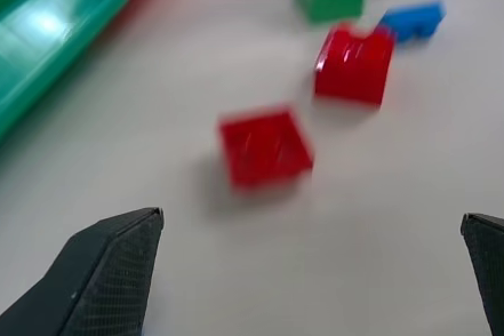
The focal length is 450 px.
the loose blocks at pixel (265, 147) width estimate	3.3 cm.
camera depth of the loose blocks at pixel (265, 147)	17.5 cm.
